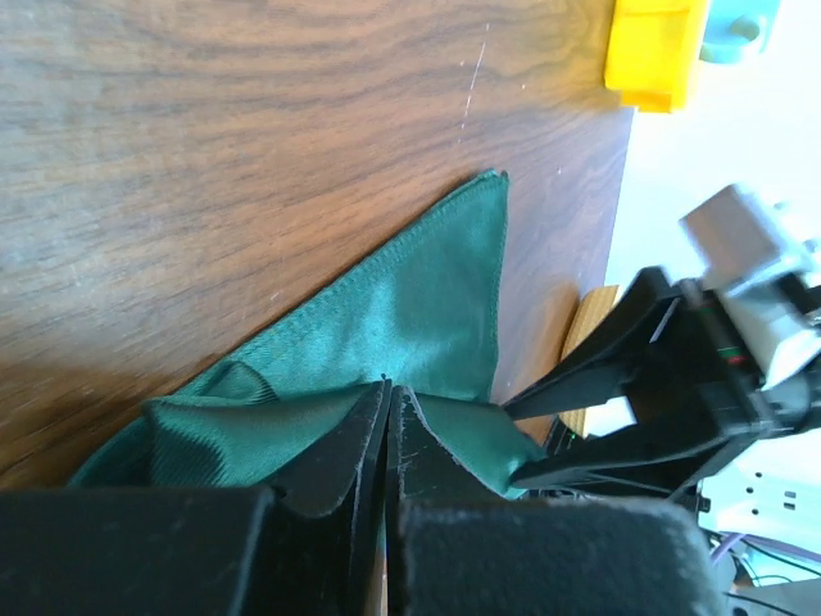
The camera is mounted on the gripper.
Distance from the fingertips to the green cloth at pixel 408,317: 0.03 m.
